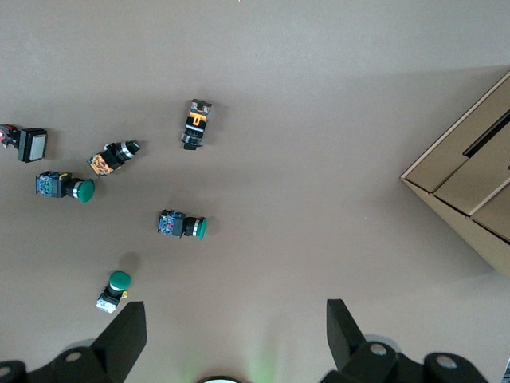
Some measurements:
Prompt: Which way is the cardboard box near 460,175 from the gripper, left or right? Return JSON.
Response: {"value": "right"}

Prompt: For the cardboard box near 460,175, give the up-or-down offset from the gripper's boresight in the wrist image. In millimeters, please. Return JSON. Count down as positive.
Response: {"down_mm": -52}

